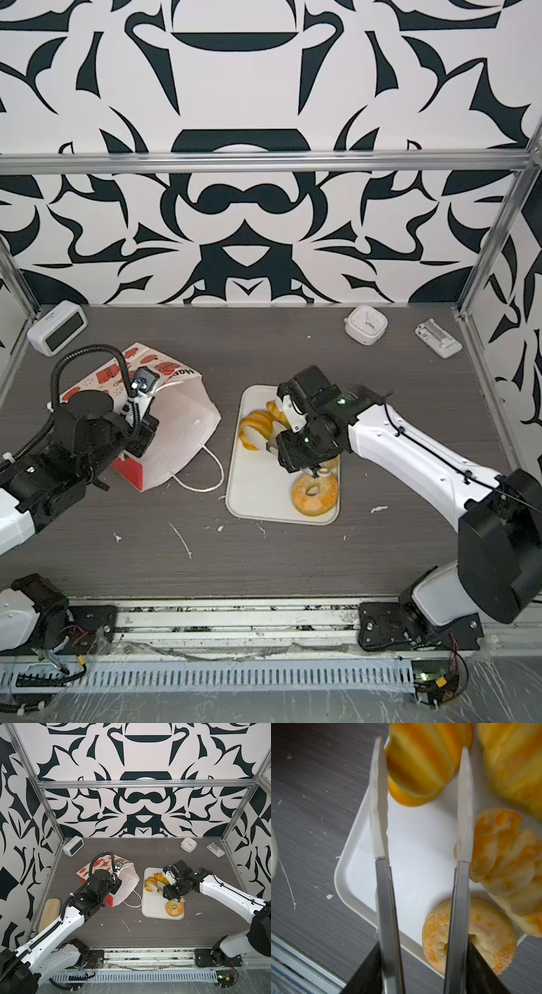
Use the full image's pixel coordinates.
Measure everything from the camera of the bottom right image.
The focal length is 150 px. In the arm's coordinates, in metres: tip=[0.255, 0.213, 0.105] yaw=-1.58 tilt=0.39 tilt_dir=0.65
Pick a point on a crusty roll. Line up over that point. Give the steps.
Crusty roll: pixel (523, 873)
Spot straight below the gripper: (442, 892)
Error right in the image ≈ 0.068 m
Error up in the image ≈ 0.037 m
Image right, in the arm's axes = (cos(yaw), sin(yaw)) = (cos(-1.58), sin(-1.58)) = (-0.009, -1.000)
Image up, in the arm's axes = (-sin(yaw), cos(yaw)) = (1.000, -0.009)
Move = error right × image right + error up × image up = 0.068 × (-0.009, -1.000) + 0.037 × (1.000, -0.009) = (0.036, -0.068) m
New position = tip + move = (0.255, 0.213) + (0.036, -0.068) = (0.291, 0.145) m
Length of the move = √(0.036² + (-0.068)²) = 0.077 m
Lined up before the move (within 0.02 m)? 0.077 ≥ 0.02, so no
